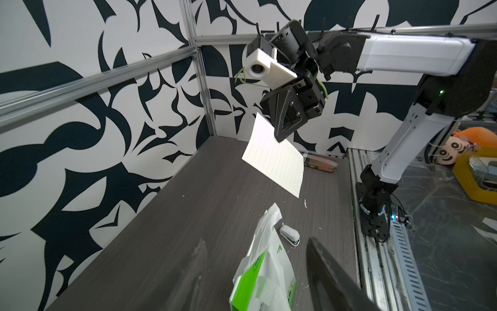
Current distance from fingertips to the lined slip at (275,158)? Roughly is fine. Answer in a sentence.
The lined slip at (275,158) is located 18 centimeters from the end effector's fingertips.
